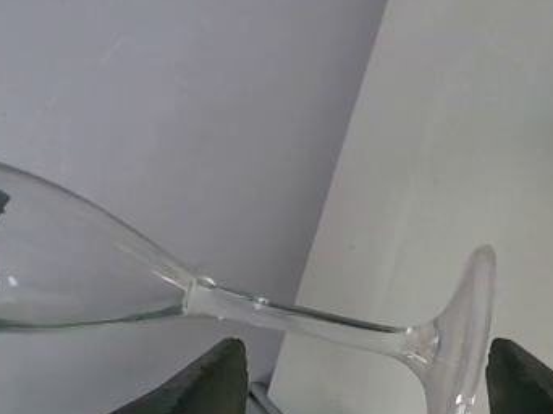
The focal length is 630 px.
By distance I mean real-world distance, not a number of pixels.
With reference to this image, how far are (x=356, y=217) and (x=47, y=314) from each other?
479 millimetres

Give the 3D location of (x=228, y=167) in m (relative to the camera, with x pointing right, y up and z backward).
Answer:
(-0.055, 0.046, -0.787)

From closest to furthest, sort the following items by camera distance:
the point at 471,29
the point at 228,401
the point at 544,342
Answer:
the point at 228,401 → the point at 544,342 → the point at 471,29

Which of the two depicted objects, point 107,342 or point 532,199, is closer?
point 532,199

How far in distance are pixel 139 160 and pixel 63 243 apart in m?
0.56

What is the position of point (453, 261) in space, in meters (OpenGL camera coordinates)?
(0.131, -0.040, -0.455)

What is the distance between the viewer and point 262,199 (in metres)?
0.80

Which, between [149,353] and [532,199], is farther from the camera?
[149,353]

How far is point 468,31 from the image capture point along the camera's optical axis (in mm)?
551

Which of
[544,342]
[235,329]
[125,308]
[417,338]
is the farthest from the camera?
[235,329]

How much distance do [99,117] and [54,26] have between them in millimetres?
101

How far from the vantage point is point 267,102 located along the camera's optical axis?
31.34 inches

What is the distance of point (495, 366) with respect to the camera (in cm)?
12.6

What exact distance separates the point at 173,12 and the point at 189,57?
0.05 metres

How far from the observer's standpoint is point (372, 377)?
1.685 ft

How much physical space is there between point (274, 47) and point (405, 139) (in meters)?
0.26

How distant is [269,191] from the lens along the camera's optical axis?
2.622 ft

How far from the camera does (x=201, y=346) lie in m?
0.79

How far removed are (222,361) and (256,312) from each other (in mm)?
73

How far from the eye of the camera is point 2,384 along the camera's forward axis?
28.81 inches

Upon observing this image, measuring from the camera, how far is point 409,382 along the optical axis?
0.46 metres

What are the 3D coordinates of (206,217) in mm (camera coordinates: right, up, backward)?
(-82, -14, -782)

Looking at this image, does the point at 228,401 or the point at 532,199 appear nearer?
the point at 228,401
